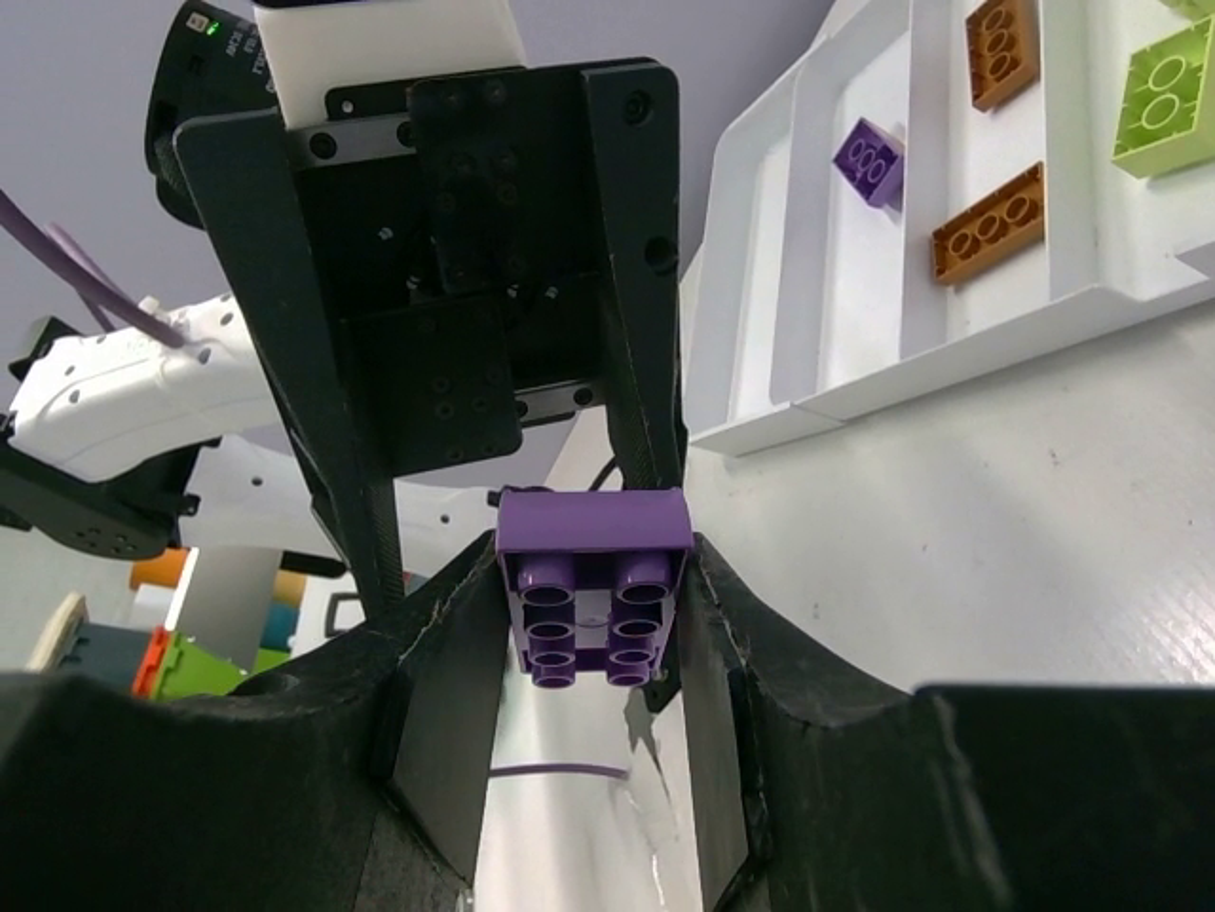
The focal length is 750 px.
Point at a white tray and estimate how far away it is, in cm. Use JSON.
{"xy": [824, 318], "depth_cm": 48.0}
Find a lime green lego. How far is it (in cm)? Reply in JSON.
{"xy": [1166, 124], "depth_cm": 27.8}
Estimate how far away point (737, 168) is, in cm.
60.5
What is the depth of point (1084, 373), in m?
0.311
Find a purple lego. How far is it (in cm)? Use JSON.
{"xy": [866, 160], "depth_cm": 44.8}
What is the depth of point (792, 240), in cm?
49.2
